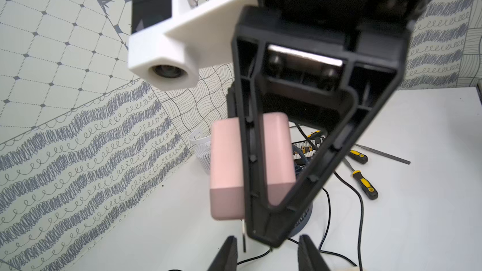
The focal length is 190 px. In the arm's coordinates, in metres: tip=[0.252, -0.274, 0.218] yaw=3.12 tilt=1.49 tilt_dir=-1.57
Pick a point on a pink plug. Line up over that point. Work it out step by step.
Pink plug: pixel (225, 162)
Spot straight below the gripper: (268, 246)
Error right in the image ≈ -0.008 m
Error up in the image ≈ 0.020 m
Image right, in the arm's axes = (cos(yaw), sin(yaw)) = (cos(3.12), sin(3.12)) = (-1.000, 0.022)
Image up, in the arm's axes = (-sin(yaw), cos(yaw)) = (-0.022, -1.000)
Move = error right × image right + error up × image up = -0.008 × (-1.000, 0.022) + 0.020 × (-0.022, -1.000) = (0.008, -0.020) m
Goal = tip + move = (0.252, -0.274) + (0.008, -0.020) = (0.260, -0.294) m
Distance to move = √(0.008² + (-0.020)²) = 0.022 m
Lined up already (within 0.02 m)? 0.022 ≥ 0.02, so no
